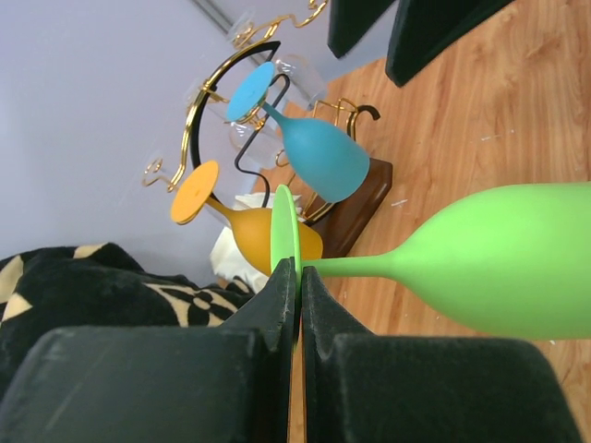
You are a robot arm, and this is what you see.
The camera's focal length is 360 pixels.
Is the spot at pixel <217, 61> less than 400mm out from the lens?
nope
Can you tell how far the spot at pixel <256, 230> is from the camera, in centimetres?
40.4cm
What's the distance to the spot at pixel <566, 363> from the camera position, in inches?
12.4in
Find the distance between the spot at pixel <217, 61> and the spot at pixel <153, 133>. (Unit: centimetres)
26.2cm
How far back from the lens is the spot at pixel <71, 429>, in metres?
0.029m
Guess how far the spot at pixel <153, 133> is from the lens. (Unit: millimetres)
745mm
